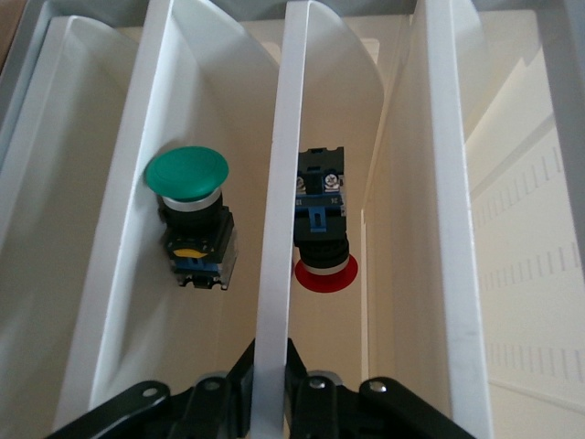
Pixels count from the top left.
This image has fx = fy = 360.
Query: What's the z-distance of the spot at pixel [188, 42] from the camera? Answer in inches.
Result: approx. 7.8 inches
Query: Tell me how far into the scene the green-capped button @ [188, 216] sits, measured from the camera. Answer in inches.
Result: approx. 6.8 inches
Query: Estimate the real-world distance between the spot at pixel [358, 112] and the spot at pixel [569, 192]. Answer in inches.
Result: approx. 5.6 inches
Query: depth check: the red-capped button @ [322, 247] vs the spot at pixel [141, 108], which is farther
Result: the red-capped button @ [322, 247]
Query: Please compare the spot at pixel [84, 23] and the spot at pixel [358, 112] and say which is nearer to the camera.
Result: the spot at pixel [84, 23]
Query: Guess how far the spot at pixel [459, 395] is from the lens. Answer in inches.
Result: approx. 4.4 inches
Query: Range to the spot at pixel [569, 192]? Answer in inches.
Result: approx. 6.0 inches
